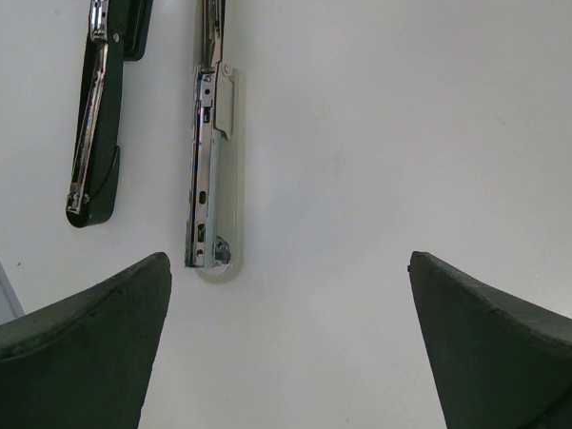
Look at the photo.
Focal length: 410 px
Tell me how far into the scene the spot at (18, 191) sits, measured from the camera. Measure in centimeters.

36.4

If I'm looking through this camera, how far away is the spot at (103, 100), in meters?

0.304

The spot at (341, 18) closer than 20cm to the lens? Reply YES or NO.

NO

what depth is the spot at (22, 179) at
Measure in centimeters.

36.3

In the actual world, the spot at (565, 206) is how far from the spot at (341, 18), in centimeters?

18.2

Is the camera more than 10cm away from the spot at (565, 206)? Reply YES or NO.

YES

